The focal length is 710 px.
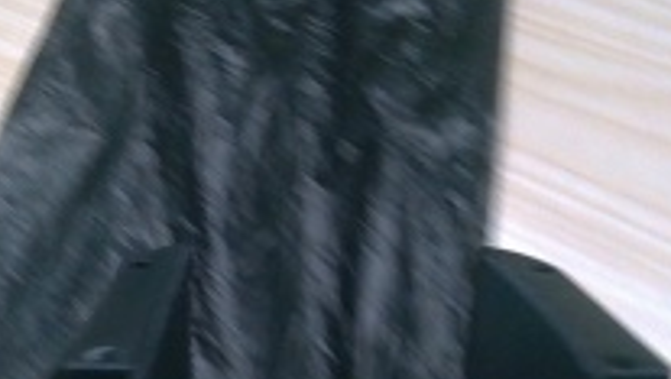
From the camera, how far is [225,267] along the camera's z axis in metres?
0.15

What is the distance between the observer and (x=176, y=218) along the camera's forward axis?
154 millimetres

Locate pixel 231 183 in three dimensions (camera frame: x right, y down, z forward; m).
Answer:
(-0.024, -0.001, 0.160)

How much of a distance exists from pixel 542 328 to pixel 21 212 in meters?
0.12

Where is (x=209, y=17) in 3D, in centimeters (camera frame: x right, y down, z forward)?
(-3.4, -4.6, 19.0)

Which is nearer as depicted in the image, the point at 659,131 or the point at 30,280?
the point at 30,280

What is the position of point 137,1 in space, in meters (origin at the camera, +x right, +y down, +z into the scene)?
(-0.054, -0.051, 0.192)

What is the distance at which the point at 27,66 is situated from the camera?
176mm

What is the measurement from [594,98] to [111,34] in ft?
0.41

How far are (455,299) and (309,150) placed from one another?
48 mm

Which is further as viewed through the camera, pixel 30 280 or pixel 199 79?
pixel 199 79

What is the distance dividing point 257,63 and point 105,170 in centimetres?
4.8

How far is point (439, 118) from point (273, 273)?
0.190 feet

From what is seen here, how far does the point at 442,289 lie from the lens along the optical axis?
14.7 cm

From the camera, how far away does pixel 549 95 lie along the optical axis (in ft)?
0.60

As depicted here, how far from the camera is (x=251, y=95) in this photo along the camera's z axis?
17.5 cm

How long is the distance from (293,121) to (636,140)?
0.08 metres

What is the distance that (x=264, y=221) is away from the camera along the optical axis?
15.4 cm

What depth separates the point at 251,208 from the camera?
0.16 metres

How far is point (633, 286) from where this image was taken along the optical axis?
0.15m
